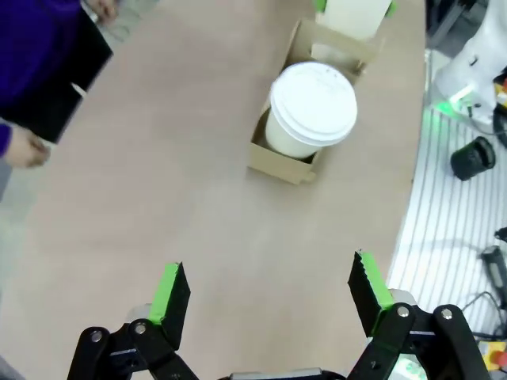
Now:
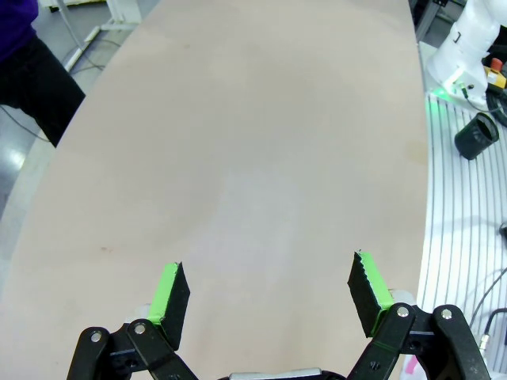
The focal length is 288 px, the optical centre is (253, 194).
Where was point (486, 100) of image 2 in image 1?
[493, 120]
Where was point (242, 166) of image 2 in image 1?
[227, 177]
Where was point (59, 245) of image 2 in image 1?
[59, 234]
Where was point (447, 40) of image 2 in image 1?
[461, 56]
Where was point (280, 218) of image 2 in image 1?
[256, 231]
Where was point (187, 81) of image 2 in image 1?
[185, 84]
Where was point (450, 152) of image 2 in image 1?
[443, 170]
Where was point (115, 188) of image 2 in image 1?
[111, 186]
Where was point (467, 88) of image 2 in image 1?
[474, 106]
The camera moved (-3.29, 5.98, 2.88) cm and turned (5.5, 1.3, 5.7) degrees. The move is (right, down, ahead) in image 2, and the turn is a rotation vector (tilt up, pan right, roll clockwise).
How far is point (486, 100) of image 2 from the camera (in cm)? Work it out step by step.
Match in image 1: (493, 120)
Lens distortion: too large to triangulate
Depth by eye ≈ 67.0 cm
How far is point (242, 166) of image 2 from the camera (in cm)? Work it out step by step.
Match in image 1: (227, 177)
Lens distortion: small
Corrected for the turn = (227, 177) rotated by (-5.5, -1.3, -5.7) degrees = (220, 208)
Shift in y = 208 − 166 = 42 px
Pixels from centre = 208 − 194 = 14 px
Depth = (focal length × move down − pixels from centre × move ahead) / shift = (288 × 5.98 − 14 × 2.88) / 42 = (1722.24 − 40.32) / 42 = 1681.92 / 42 = 40.0 cm
